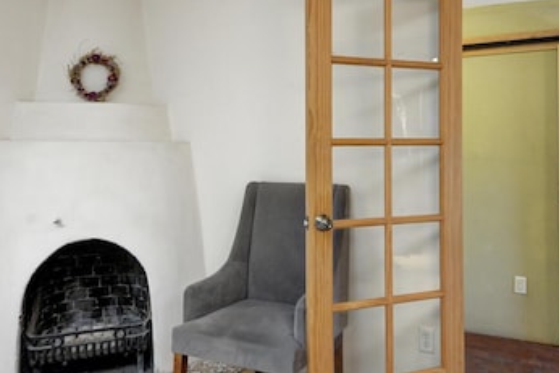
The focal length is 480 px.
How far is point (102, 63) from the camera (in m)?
2.787
